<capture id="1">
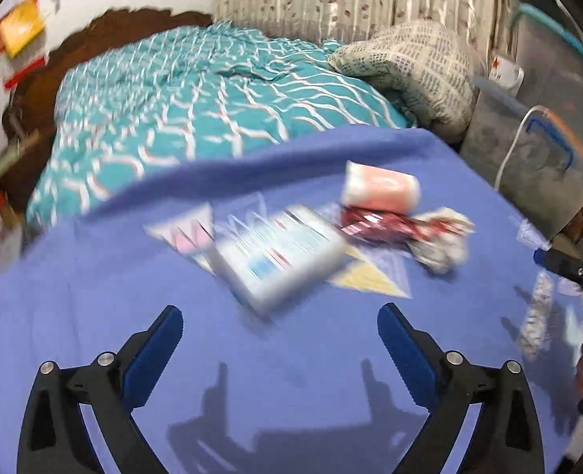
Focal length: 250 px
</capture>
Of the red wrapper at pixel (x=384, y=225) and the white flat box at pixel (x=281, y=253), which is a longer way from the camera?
the red wrapper

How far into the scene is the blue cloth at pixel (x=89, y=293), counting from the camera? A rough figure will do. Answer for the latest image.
177 mm

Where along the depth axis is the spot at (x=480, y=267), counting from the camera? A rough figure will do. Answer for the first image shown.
225 mm

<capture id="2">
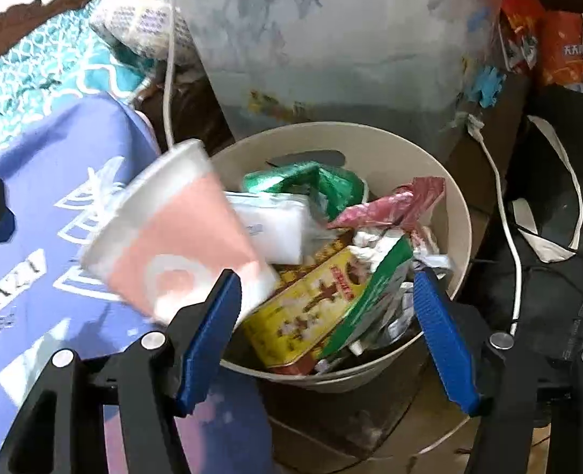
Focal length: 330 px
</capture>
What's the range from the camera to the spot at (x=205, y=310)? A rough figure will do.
93 mm

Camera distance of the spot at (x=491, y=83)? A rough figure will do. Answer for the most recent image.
557 mm

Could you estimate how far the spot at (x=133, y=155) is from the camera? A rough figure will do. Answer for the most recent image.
291 mm

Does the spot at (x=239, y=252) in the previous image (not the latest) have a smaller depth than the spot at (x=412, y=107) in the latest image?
yes

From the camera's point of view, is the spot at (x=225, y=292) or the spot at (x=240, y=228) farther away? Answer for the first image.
the spot at (x=240, y=228)

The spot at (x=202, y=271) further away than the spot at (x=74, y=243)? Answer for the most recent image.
no

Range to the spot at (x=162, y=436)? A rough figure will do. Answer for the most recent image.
52 mm

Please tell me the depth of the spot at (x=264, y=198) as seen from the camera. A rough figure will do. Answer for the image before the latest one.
293 mm

